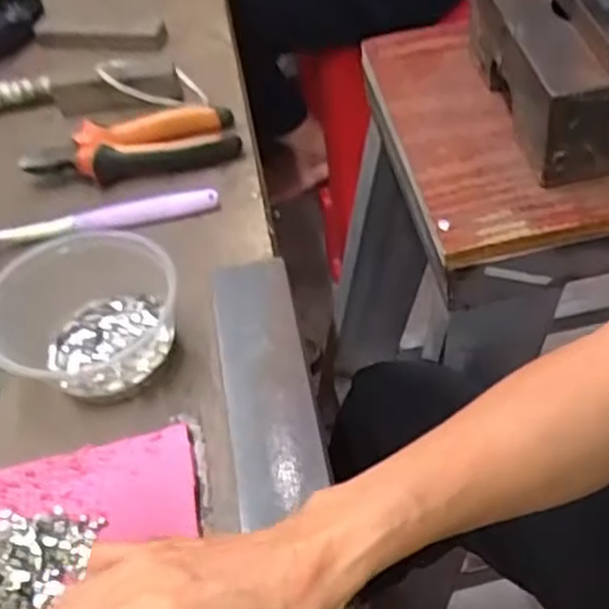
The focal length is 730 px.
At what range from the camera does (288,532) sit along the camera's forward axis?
0.31 metres

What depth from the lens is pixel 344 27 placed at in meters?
1.30

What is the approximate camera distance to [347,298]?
97.0 cm

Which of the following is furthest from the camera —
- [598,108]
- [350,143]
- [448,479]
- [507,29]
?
[350,143]

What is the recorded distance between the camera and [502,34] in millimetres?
593

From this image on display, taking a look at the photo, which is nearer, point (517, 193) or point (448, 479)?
point (448, 479)

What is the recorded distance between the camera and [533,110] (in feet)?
1.83

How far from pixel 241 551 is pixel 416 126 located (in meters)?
0.43

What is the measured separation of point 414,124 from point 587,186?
0.15 metres

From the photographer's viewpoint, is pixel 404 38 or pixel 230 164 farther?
pixel 404 38

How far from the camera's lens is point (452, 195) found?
58.1 centimetres

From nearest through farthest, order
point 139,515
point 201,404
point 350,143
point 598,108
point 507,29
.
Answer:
point 139,515 → point 201,404 → point 598,108 → point 507,29 → point 350,143

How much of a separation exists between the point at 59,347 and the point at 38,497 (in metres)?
0.10

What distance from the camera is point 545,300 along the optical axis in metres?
0.59

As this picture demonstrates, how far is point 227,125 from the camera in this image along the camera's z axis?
2.029ft

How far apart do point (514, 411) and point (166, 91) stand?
433mm

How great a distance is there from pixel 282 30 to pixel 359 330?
570 millimetres

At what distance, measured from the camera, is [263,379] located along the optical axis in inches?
17.32

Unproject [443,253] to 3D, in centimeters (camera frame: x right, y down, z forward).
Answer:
(10.6, -3.7, 54.9)

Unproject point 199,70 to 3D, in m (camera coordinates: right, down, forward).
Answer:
(-0.081, -0.189, 0.677)

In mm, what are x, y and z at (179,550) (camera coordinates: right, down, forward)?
(-50, 101, 298)

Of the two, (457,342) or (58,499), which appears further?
(457,342)

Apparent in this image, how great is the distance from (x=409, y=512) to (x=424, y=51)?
0.54m
